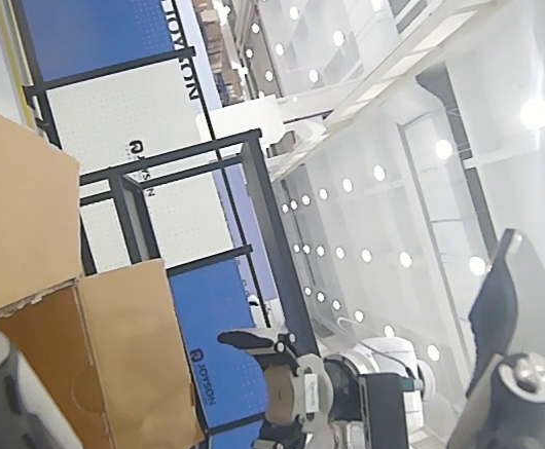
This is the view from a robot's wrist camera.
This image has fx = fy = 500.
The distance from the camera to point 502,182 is 532.4 centimetres.
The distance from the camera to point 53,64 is 302.0 centimetres.
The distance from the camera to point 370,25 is 580.9 centimetres.
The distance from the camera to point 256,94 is 616.9 centimetres.
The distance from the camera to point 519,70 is 493.1 centimetres.
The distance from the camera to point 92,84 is 305.9 centimetres.
